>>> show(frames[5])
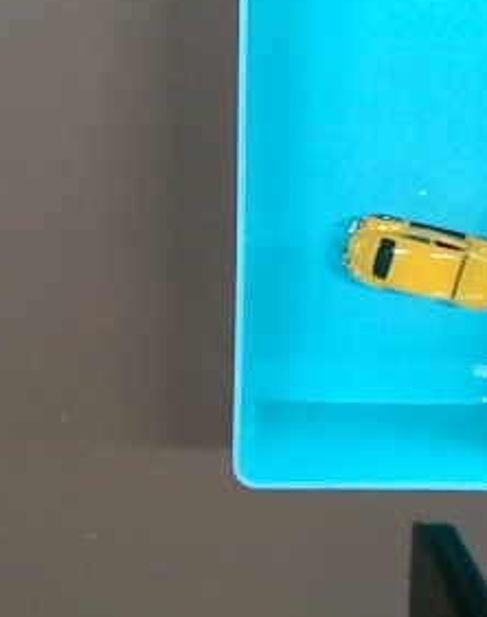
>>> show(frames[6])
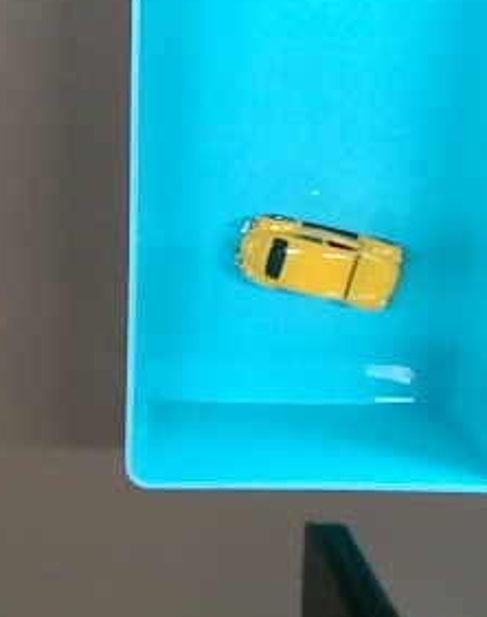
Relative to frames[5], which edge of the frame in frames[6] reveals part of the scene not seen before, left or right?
Right.
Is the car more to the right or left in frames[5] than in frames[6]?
Right.
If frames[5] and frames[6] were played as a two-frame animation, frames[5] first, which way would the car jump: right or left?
Left.
